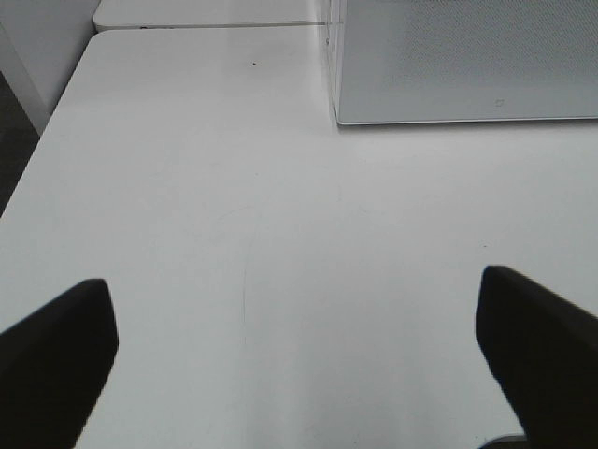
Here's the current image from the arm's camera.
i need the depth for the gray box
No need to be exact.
about 462 millimetres

